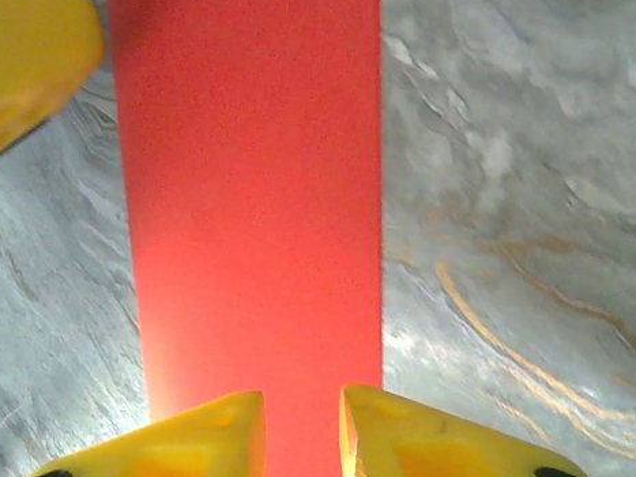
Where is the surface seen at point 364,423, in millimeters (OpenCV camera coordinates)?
(7, 26, 78)

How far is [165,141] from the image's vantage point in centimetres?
17.1

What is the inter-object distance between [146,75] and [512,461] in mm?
153

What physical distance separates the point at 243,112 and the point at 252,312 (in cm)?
6.0

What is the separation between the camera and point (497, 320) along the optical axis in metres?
0.116

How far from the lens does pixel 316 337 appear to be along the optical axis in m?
0.149

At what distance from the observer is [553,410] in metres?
0.113

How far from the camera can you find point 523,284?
111 millimetres

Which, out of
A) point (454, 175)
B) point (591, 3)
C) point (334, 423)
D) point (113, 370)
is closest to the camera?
point (591, 3)

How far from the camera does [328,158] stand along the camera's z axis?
134 millimetres

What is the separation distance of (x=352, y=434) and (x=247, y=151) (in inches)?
3.55

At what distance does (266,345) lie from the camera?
6.37 inches

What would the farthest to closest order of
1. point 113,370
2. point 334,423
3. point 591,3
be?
point 113,370
point 334,423
point 591,3

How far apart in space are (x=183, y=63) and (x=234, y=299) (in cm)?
7.4

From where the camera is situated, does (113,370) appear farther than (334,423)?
Yes

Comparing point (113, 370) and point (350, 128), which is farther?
point (113, 370)

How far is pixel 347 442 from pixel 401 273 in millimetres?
50

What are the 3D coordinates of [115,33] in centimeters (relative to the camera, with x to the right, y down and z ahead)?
(-7.0, -7.0, 17.6)

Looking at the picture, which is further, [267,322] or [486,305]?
[267,322]

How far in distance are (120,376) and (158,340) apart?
37 mm

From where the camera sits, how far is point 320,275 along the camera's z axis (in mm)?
144

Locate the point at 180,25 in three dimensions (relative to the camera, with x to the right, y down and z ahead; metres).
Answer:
(-0.042, -0.064, 0.156)

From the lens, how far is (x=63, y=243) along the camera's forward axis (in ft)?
0.743
